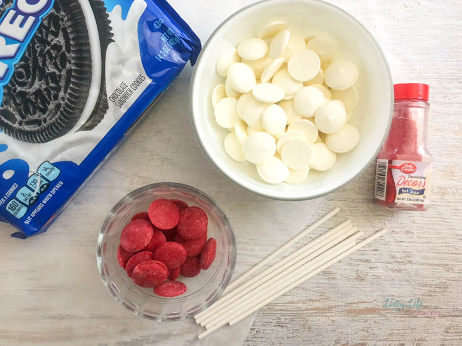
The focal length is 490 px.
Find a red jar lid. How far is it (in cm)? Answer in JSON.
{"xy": [412, 91], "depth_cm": 40.2}
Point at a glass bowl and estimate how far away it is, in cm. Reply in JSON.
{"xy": [195, 284], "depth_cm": 42.3}
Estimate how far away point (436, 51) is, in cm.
44.8
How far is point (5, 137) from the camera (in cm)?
39.9
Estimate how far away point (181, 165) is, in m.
0.443
